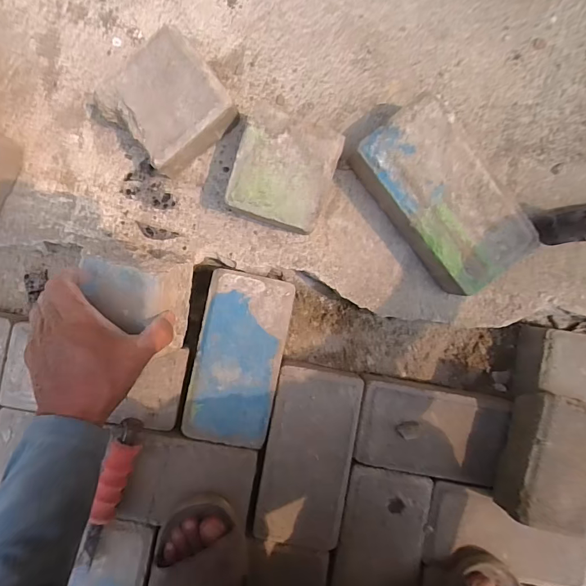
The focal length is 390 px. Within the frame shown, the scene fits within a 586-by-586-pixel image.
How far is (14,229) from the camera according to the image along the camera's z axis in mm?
487

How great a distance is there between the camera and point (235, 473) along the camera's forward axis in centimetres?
47.7

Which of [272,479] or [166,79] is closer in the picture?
[166,79]

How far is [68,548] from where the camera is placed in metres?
0.321

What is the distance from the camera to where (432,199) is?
0.420m

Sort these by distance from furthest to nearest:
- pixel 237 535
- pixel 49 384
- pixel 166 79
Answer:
1. pixel 237 535
2. pixel 166 79
3. pixel 49 384

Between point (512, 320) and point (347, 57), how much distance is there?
38.7 cm

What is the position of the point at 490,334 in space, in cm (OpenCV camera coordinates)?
(27.4, 5.7, 54.6)

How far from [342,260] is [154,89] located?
0.907 ft

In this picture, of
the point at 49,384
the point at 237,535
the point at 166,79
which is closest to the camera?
the point at 49,384

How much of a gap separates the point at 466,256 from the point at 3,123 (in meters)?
0.564

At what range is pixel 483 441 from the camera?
0.505 m

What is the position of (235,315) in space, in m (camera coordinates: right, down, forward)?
(-0.070, 0.028, 0.482)

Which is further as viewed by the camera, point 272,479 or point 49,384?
point 272,479

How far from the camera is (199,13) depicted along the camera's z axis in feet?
1.507

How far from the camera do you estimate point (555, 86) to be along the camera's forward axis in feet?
1.538

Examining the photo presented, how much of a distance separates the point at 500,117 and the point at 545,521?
1.526ft

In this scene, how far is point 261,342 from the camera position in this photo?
0.482 meters

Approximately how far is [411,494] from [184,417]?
0.979 ft

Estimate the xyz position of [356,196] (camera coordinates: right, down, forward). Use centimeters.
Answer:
(7.8, -11.7, 47.8)

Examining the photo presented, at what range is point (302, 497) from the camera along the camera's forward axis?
1.559 ft

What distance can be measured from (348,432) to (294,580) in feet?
0.624

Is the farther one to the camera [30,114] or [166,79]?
[30,114]
